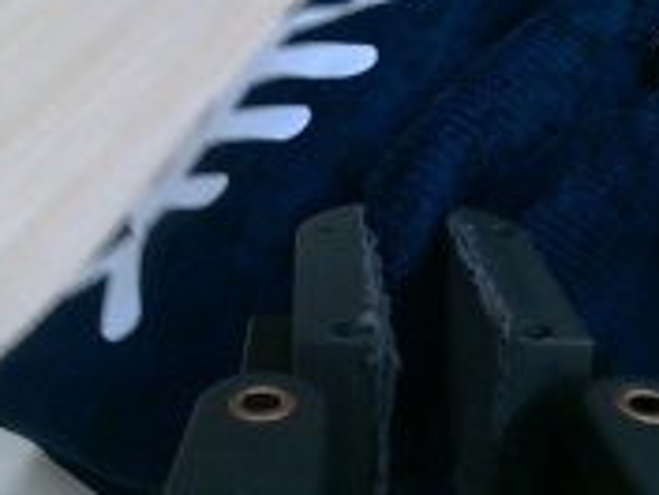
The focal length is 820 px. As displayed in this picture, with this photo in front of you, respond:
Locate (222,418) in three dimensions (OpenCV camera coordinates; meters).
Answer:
(-0.009, 0.015, 0.071)

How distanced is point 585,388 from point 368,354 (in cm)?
2.0

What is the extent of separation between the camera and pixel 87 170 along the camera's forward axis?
23.5 cm

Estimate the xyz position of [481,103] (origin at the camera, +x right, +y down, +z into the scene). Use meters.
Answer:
(0.020, -0.019, 0.108)

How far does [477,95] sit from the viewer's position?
10.9cm

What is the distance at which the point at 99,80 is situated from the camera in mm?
250

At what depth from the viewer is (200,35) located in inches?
10.37

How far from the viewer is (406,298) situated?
9.9 centimetres

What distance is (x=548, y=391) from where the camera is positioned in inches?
3.02

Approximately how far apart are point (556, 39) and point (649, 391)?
58 mm

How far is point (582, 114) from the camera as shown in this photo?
0.382ft

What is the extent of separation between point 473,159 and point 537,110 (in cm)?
1.2

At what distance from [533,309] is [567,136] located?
0.142 feet

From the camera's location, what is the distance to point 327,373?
0.080 meters

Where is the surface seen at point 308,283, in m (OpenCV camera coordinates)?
(-0.002, 0.004, 0.091)

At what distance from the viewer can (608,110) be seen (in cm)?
12.1

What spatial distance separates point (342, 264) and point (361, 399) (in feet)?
0.060
